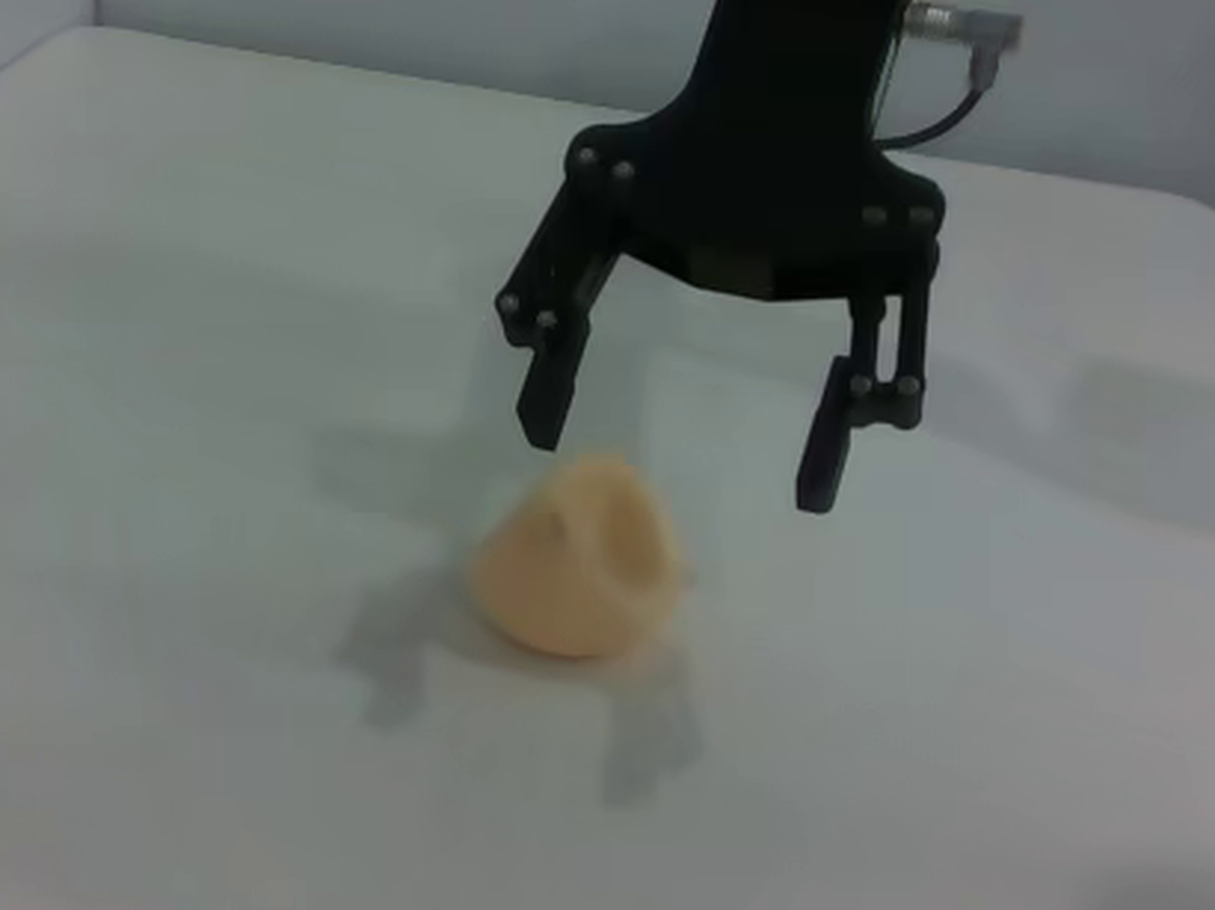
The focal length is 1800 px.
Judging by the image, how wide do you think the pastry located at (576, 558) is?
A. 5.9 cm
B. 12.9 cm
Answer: A
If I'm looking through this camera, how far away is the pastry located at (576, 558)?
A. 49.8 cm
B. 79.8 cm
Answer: A
